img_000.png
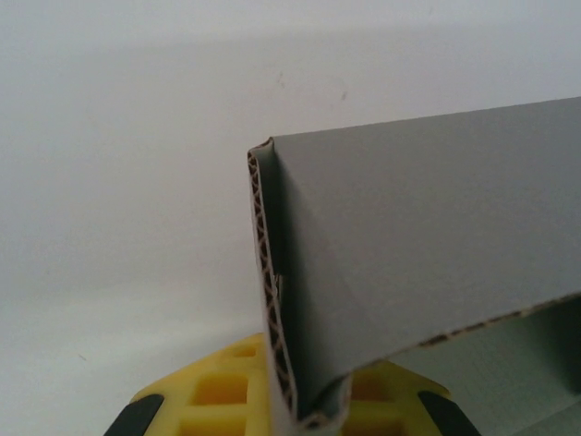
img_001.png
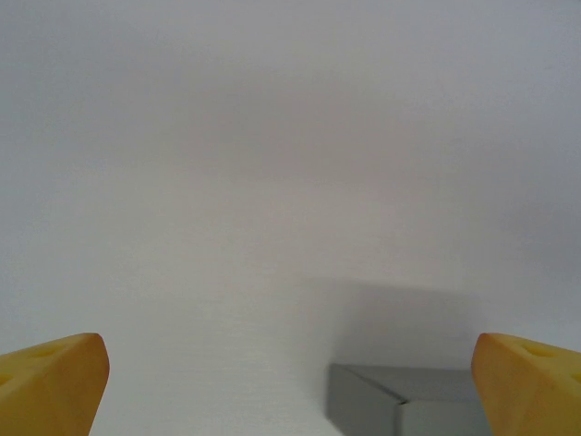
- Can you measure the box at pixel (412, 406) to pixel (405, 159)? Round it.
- I get 22 cm.
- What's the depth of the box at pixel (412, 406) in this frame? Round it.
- 18 cm, roughly.
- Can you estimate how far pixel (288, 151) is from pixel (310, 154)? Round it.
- About 2 cm apart.
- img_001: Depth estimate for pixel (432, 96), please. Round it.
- Pixel (432, 96) sits about 36 cm away.
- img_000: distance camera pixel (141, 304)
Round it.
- Its depth is about 17 cm.
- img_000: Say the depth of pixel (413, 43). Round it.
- 22 cm.
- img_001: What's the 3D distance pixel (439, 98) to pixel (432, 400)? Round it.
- Approximately 29 cm.
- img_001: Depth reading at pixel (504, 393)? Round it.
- Maybe 8 cm.
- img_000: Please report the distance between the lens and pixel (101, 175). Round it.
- Maybe 18 cm.
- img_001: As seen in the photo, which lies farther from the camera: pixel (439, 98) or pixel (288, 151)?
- Pixel (439, 98) lies farther out.
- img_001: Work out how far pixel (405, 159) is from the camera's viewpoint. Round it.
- About 34 cm.
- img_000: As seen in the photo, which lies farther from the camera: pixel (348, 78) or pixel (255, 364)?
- That's pixel (348, 78).
